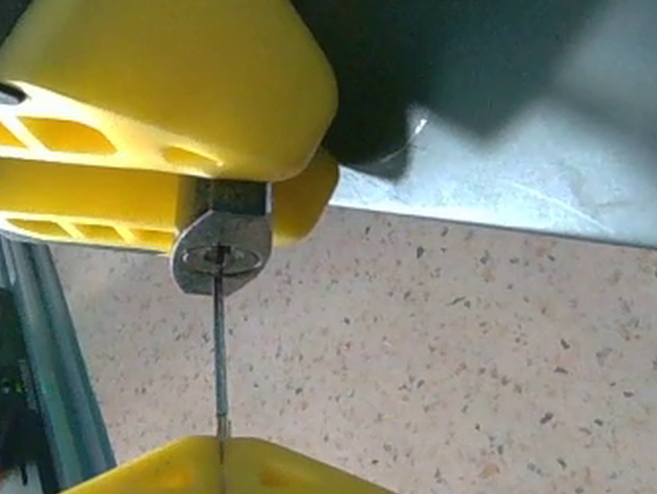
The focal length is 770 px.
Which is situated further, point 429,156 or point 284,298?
point 284,298

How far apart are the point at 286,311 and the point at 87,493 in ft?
0.824

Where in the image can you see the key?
[221,370]

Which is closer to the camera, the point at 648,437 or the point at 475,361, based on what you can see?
the point at 648,437

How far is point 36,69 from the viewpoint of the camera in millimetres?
76

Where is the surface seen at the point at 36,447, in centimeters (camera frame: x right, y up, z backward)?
(-17.0, -11.7, -43.7)

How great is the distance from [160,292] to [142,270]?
0.023m

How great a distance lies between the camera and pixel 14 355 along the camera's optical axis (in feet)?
1.583

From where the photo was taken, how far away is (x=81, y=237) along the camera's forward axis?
13.4 centimetres

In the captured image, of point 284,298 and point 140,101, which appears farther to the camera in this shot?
point 284,298

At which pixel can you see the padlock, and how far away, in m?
(221, 245), 0.101 m

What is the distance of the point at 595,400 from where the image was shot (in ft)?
0.753

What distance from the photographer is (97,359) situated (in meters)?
0.423

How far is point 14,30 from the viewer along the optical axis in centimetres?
7.7

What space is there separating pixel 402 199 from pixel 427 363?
0.167 m

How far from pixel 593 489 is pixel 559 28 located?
0.175 metres

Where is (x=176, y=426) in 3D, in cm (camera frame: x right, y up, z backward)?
(-7.1, -8.3, -35.9)

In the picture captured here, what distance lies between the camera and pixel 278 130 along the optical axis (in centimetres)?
9.4

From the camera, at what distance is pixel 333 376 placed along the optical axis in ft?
0.981
